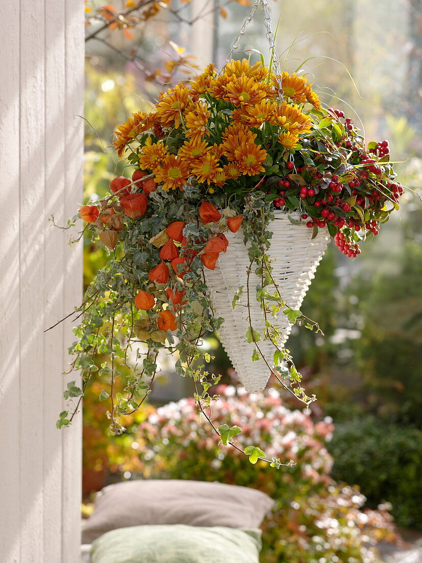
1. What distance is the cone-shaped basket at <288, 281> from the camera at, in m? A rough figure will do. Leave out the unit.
1.4
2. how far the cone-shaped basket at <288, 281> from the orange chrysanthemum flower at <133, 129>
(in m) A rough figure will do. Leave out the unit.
0.3
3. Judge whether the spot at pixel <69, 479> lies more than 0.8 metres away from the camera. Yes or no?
Yes
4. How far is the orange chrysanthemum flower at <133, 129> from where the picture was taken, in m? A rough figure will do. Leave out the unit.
1.3
